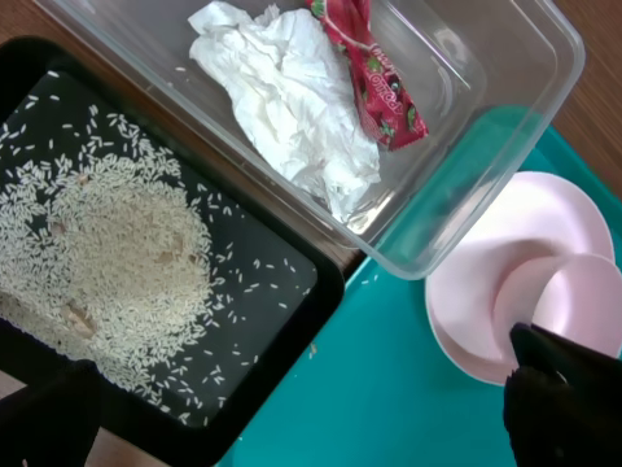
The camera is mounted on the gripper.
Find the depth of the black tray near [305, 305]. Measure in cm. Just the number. 34.3
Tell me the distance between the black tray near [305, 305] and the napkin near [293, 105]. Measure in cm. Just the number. 15.6
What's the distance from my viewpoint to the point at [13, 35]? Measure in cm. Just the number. 28.2
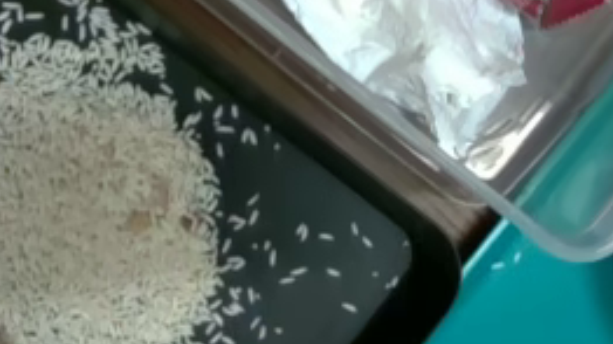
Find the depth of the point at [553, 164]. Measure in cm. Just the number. 32.7
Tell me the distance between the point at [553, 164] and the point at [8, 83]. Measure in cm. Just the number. 22.9
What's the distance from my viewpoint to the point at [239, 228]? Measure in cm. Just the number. 33.1
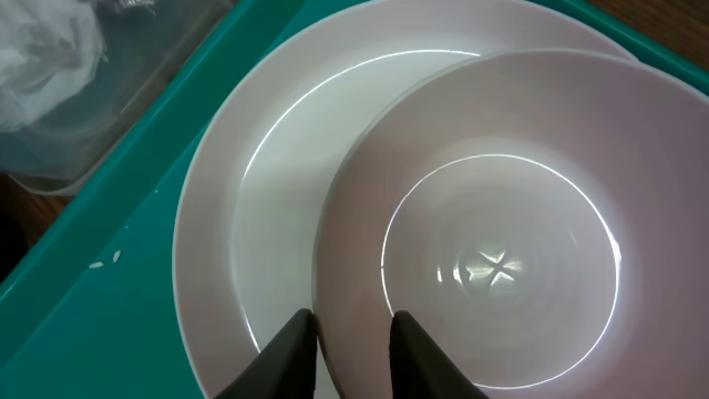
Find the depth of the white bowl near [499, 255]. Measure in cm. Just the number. 12.9
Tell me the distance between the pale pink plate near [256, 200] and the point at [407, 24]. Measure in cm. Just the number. 9.1
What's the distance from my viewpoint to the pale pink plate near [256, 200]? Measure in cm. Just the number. 14.5
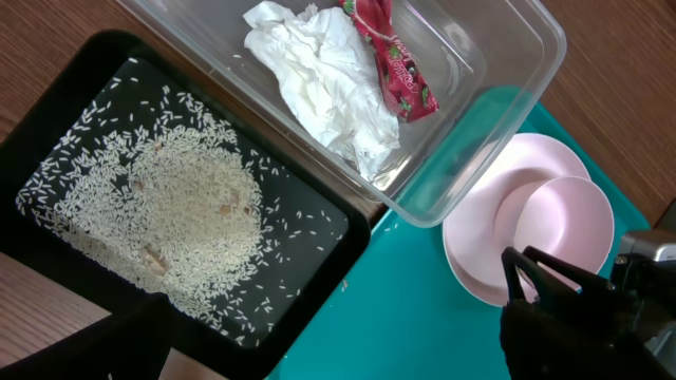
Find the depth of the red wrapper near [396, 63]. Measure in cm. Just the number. 28.1
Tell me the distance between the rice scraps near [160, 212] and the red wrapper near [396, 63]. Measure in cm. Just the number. 24.2
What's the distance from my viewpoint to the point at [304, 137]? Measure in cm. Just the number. 29.0
